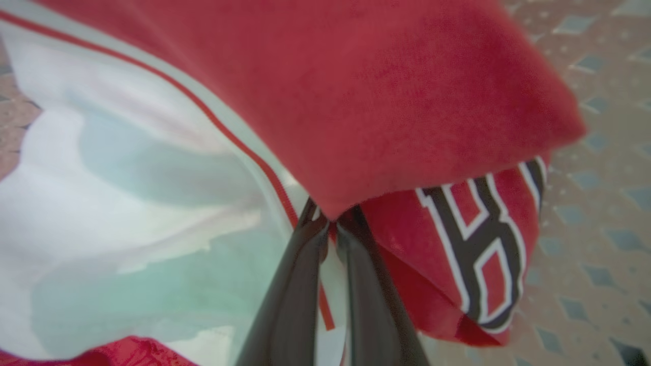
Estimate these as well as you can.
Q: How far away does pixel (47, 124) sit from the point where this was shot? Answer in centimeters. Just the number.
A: 10
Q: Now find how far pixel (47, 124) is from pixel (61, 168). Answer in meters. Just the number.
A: 0.02
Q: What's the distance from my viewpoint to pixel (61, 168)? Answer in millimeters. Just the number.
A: 106
